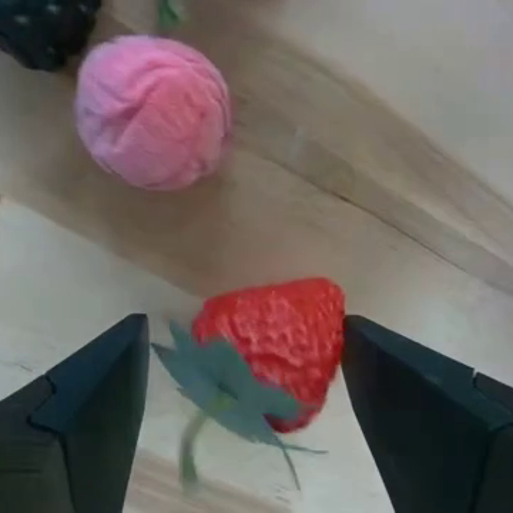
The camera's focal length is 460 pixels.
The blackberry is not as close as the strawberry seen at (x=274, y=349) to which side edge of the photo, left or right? Right.
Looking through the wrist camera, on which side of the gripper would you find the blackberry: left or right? Left.
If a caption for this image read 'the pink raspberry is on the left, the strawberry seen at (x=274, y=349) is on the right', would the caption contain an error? No.
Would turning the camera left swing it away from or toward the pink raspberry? Toward.
